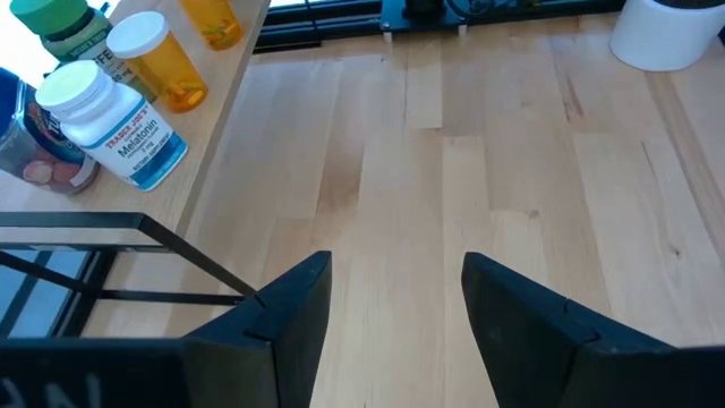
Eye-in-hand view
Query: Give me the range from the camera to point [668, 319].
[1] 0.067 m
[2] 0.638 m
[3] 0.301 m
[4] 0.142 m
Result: 3
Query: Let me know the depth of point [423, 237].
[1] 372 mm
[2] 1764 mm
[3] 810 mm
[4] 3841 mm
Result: 1
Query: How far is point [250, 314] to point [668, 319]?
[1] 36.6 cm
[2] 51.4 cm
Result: 1
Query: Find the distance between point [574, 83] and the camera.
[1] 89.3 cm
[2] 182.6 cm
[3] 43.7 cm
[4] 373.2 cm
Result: 3
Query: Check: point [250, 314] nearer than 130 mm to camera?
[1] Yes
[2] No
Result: 1
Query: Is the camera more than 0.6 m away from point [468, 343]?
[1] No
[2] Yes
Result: 1
